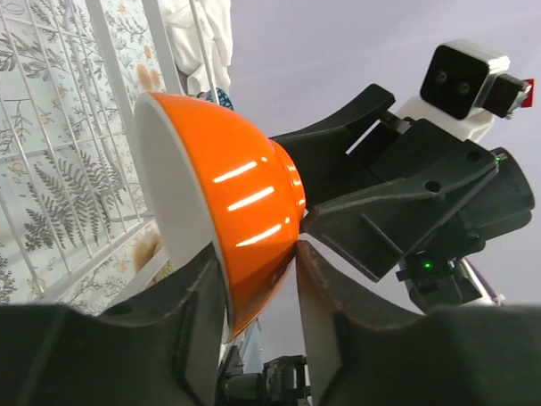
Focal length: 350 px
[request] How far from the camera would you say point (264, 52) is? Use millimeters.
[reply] 748
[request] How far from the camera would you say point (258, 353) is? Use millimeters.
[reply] 841
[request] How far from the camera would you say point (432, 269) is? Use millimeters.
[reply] 315
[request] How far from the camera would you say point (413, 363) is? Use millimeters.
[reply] 41
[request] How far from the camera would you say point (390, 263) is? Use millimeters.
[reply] 208
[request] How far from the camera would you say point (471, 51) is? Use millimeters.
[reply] 226
